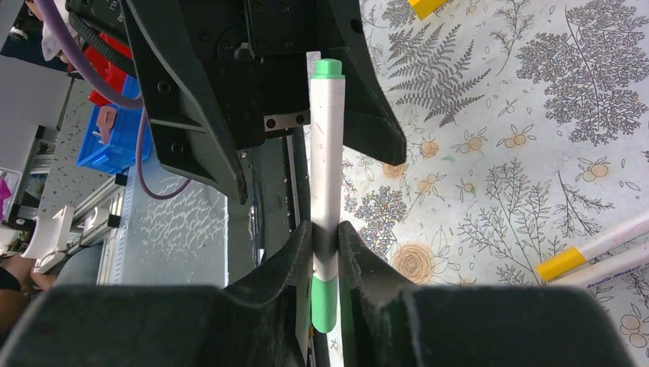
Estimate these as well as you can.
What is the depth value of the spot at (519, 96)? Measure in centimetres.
About 29.5 centimetres

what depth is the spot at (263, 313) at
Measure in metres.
About 0.044 metres

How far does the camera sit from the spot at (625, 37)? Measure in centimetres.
About 25.9 centimetres

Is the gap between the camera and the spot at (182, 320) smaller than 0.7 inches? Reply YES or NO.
NO

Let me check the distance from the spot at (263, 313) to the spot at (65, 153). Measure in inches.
About 96.9 inches

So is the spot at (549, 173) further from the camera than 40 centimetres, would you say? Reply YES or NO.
NO

